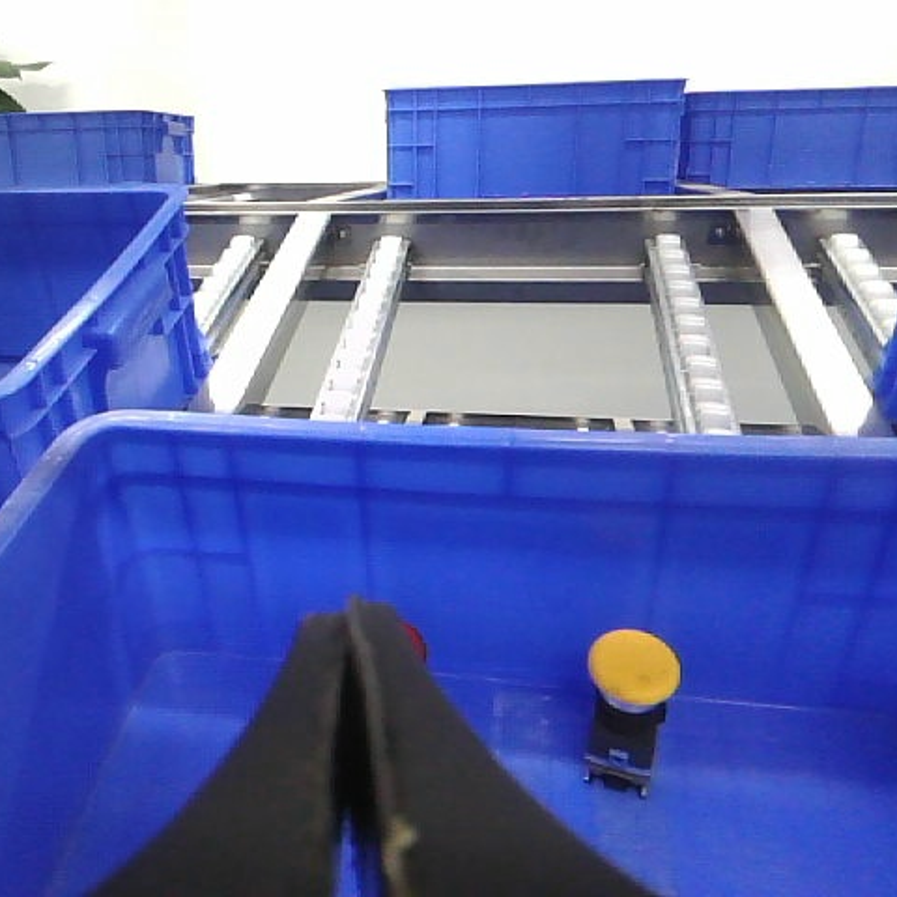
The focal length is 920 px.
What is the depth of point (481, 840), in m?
0.067
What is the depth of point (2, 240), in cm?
78.9
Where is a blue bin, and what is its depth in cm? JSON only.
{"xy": [30, 307], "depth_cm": 81.9}
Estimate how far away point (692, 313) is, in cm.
87.4
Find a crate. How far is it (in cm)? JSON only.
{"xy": [604, 139], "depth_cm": 137.0}
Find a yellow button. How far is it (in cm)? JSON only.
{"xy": [632, 664], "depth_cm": 40.8}
